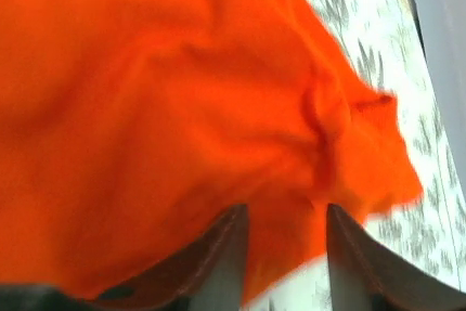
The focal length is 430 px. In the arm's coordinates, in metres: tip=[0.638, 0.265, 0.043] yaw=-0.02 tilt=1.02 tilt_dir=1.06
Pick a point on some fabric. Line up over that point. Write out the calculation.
Fabric: pixel (145, 79)
Spot straight below the gripper: (278, 212)
Gap right in the picture ≈ -0.047 m
Gap up in the picture ≈ 0.043 m
Picture right, in the arm's axes = (cos(yaw), sin(yaw)) = (cos(-0.02), sin(-0.02)) = (1.000, -0.020)
Picture up, in the arm's axes = (-sin(yaw), cos(yaw)) = (0.020, 1.000)
Move = gap right × picture right + gap up × picture up = -0.047 × (1.000, -0.020) + 0.043 × (0.020, 1.000) = (-0.046, 0.044) m
Goal = tip + move = (0.638, 0.265) + (-0.046, 0.044) = (0.592, 0.309) m
Length of the move = √((-0.046)² + 0.044²) = 0.064 m
Already lined up (within 0.02 m)? 0.064 ≥ 0.02, so no
